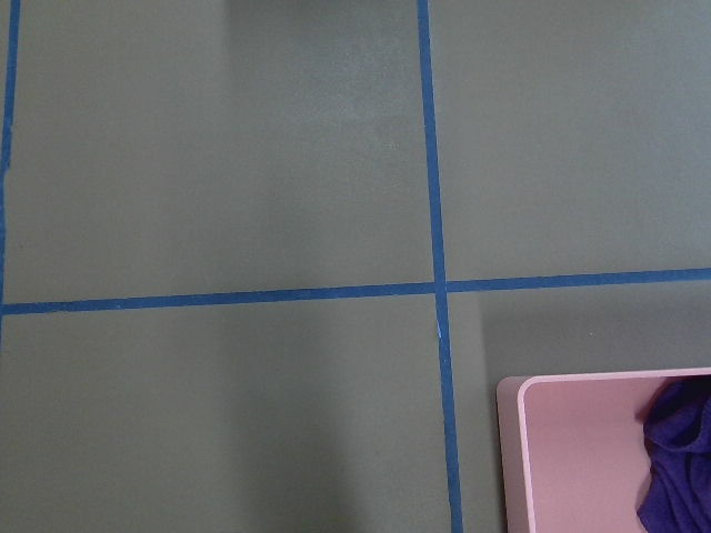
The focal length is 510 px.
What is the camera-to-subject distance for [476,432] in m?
0.439

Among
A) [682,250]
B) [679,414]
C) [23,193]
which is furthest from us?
[23,193]

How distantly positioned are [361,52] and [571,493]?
1.425 ft

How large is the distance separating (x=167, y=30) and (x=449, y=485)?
495mm

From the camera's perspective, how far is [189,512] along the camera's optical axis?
43.6 cm

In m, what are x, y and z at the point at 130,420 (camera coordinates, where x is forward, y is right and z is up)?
(0.450, -0.198, -0.136)

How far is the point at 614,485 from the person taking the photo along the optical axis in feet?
1.405

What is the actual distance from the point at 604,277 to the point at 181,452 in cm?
40.0

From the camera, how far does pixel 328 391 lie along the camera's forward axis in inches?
17.63

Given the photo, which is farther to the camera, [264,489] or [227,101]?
[227,101]

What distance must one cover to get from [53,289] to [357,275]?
27.8 centimetres

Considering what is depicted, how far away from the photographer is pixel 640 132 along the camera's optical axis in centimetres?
46.8

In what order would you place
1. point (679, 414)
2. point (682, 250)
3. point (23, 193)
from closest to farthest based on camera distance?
point (679, 414)
point (682, 250)
point (23, 193)

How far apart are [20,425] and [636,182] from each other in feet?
1.938

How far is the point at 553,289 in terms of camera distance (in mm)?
453

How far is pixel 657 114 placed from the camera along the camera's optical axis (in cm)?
47.0

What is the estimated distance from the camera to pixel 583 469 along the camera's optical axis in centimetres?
43.1

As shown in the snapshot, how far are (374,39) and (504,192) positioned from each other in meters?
0.191

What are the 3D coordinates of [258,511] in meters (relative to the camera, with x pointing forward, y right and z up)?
(0.435, -0.084, -0.209)

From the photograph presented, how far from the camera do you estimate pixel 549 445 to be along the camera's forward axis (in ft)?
1.423

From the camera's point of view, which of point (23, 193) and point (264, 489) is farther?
point (23, 193)

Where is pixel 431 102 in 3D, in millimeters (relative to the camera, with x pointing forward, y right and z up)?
(480, 70, 151)
